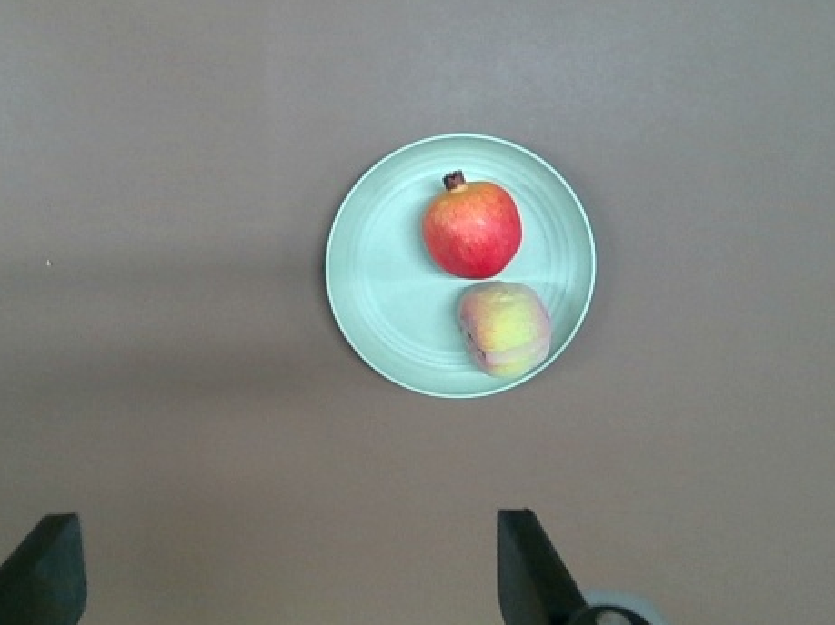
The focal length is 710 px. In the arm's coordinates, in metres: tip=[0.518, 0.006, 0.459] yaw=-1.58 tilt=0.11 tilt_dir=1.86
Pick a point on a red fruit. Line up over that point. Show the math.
Red fruit: pixel (472, 228)
Going straight down, the gripper lands at: (372, 259)
Error right in the image ~ 0.079 m
Error up in the image ~ 0.033 m
Image right, in the arm's axes = (cos(yaw), sin(yaw)) = (cos(-1.58), sin(-1.58)) = (-0.009, -1.000)
Image up, in the arm's axes = (-sin(yaw), cos(yaw)) = (1.000, -0.009)
Move = error right * image right + error up * image up = 0.079 * (-0.009, -1.000) + 0.033 * (1.000, -0.009) = (0.032, -0.079) m
Goal = tip + move = (0.518, 0.006) + (0.032, -0.079) = (0.550, -0.073) m
Length of the move = sqrt(0.032**2 + (-0.079)**2) = 0.085 m
Already lined up (within 0.02 m)? 0.085 >= 0.02, so no
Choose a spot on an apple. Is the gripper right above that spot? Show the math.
Apple: pixel (504, 320)
Going straight down, the gripper lands at: (372, 259)
Error right in the image ~ 0.105 m
Error up in the image ~ -0.040 m
Image right, in the arm's axes = (cos(yaw), sin(yaw)) = (cos(-1.58), sin(-1.58)) = (-0.009, -1.000)
Image up, in the arm's axes = (-sin(yaw), cos(yaw)) = (1.000, -0.009)
Move = error right * image right + error up * image up = 0.105 * (-0.009, -1.000) + (-0.040) * (1.000, -0.009) = (-0.041, -0.105) m
Goal = tip + move = (0.518, 0.006) + (-0.041, -0.105) = (0.477, -0.099) m
Length of the move = sqrt((-0.041)**2 + (-0.105)**2) = 0.113 m
Lined up (within 0.02 m)? 0.113 >= 0.02, so no
